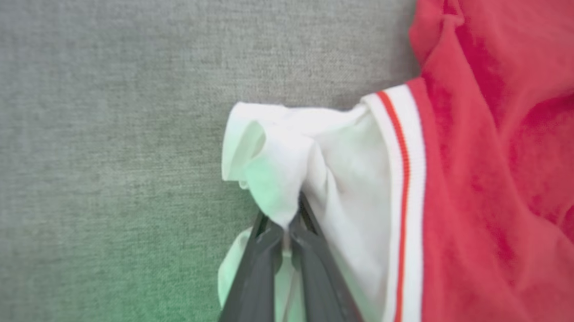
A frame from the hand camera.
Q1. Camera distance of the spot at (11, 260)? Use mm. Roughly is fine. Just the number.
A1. 80

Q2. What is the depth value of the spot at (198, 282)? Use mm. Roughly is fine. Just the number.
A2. 89

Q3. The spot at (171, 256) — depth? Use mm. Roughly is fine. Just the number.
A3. 88

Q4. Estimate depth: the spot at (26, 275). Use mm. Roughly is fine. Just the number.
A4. 81

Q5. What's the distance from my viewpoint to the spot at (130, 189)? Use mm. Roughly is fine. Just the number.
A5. 87

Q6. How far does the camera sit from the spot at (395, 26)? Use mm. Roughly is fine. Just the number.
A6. 104

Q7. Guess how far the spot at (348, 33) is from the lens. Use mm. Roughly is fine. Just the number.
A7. 101

